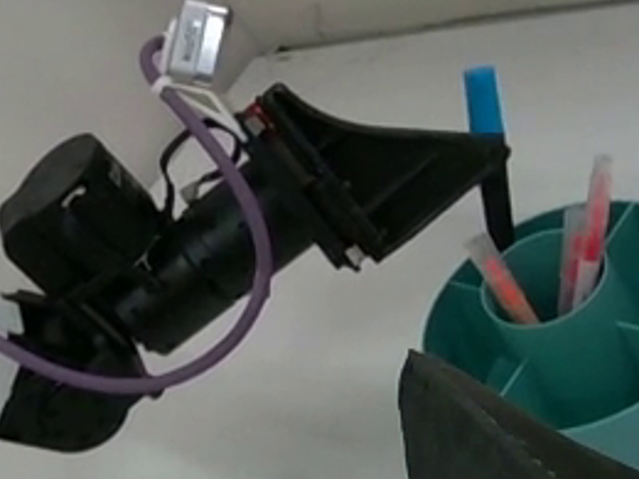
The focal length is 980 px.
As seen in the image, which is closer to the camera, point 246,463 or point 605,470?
point 605,470

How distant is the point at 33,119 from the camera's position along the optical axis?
97.7cm

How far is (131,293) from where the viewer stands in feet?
1.578

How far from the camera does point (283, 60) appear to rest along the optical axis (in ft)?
3.569

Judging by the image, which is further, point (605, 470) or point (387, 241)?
point (387, 241)

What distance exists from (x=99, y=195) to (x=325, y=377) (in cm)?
29.0

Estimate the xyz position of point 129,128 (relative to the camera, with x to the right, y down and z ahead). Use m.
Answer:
(-0.210, -0.122, 1.054)

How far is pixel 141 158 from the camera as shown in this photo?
1067 millimetres

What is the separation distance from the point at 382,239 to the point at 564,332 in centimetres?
9.4

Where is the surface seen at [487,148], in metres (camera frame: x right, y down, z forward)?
(0.080, -0.044, 0.487)

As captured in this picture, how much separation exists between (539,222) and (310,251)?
0.939 ft

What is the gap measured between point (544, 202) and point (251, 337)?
0.240 meters

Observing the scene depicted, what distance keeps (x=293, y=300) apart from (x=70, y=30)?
432mm

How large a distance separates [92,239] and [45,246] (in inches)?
0.97

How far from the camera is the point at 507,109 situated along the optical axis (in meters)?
0.801

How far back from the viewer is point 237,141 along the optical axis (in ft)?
1.557

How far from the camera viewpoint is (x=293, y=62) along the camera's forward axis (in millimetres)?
1066

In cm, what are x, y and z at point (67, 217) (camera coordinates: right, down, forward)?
(-11.7, -1.0, 44.1)

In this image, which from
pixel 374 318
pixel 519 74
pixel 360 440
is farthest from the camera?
pixel 519 74

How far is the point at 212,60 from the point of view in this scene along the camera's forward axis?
47.0 centimetres

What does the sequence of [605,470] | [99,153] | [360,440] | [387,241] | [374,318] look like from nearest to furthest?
1. [605,470]
2. [99,153]
3. [387,241]
4. [360,440]
5. [374,318]

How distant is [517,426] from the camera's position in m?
0.113

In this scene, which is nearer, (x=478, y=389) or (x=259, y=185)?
(x=478, y=389)
